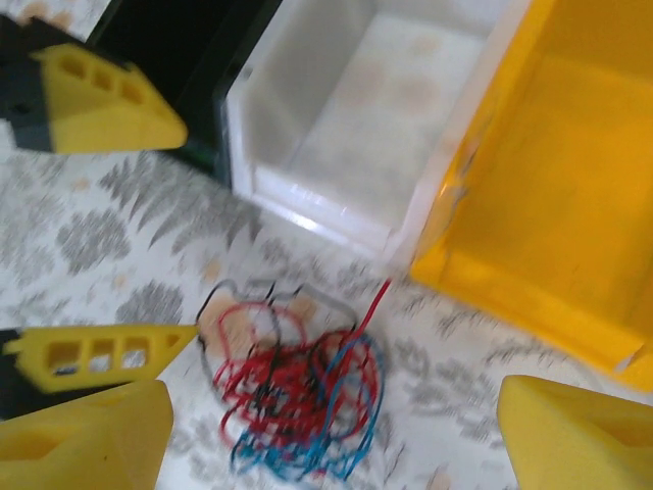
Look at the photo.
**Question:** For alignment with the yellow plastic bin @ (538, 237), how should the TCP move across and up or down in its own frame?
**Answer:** The alignment correction needed for the yellow plastic bin @ (538, 237) in the gripper's own frame is 11.9 cm to the right and 2.0 cm down.

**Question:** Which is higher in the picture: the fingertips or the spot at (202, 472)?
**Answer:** The fingertips are higher in the picture.

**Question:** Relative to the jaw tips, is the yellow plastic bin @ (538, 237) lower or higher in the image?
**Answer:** The yellow plastic bin @ (538, 237) is higher in the image.

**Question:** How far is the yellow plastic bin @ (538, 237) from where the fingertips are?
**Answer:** Distance from the claw tips to the yellow plastic bin @ (538, 237) is estimated at 18.2 cm.

